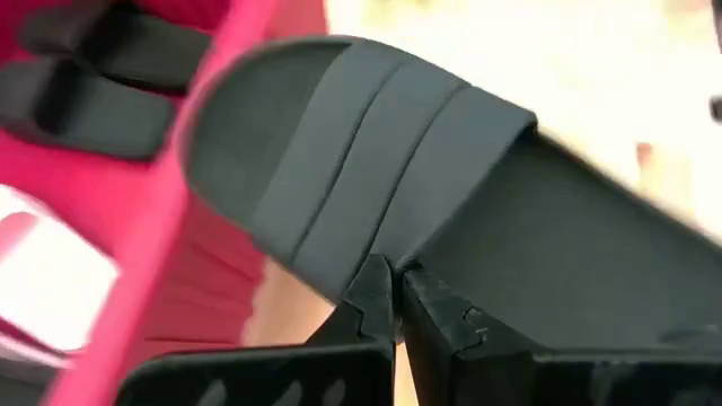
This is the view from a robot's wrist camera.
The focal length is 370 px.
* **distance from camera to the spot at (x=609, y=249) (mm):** 152
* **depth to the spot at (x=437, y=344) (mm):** 68
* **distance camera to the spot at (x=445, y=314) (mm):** 70
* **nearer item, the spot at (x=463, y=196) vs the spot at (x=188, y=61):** spot at (x=463, y=196)
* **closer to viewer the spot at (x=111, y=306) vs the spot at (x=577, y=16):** spot at (x=111, y=306)
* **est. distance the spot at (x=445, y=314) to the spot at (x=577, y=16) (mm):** 496
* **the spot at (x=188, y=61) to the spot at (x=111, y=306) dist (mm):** 336
